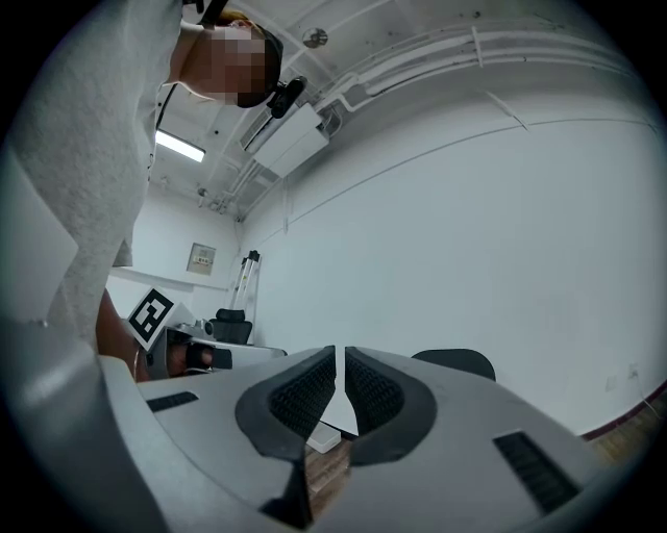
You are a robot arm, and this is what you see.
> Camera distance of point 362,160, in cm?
130.0
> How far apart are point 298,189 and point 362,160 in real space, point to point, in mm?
917
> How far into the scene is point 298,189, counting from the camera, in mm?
1870
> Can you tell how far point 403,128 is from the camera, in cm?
108.2
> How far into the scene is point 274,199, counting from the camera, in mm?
2230
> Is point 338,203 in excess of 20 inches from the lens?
yes
